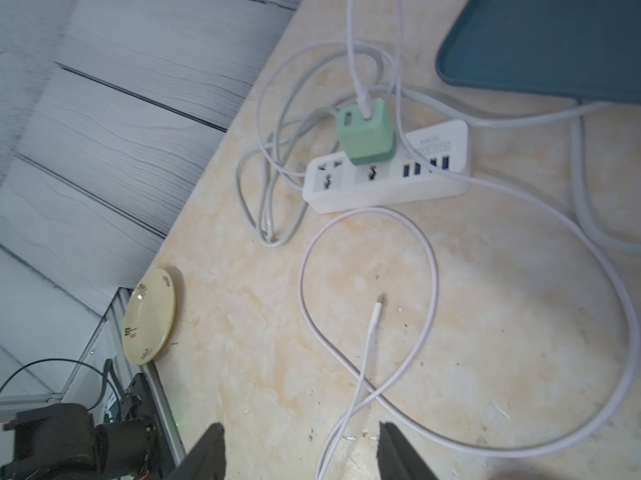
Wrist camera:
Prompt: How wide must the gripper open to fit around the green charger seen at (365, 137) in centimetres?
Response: 4.5

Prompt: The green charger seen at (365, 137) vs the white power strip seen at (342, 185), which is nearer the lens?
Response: green charger

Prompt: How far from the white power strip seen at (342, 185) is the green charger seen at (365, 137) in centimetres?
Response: 5.5

